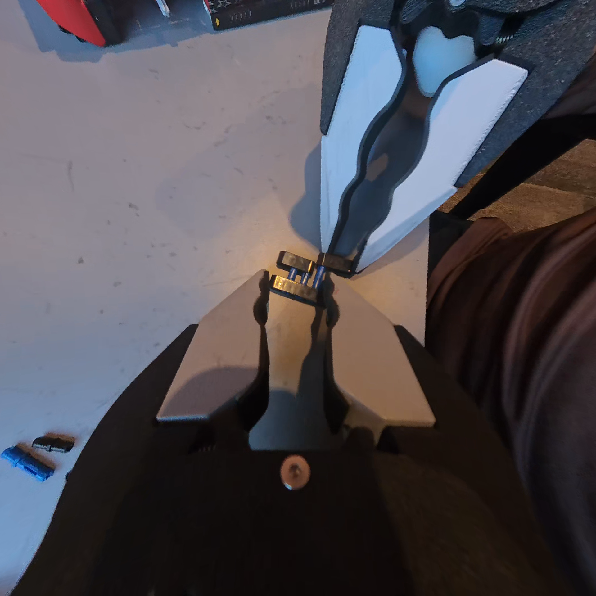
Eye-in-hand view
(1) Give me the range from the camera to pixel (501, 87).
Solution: Approx. 9.3 cm.
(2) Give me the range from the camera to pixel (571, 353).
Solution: Approx. 14.7 cm.
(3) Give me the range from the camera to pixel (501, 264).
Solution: Approx. 21.7 cm.
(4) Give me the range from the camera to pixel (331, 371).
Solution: Approx. 7.5 cm.
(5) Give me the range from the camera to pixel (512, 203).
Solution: Approx. 101.1 cm.
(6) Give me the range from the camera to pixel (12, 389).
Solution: Approx. 13.0 cm.
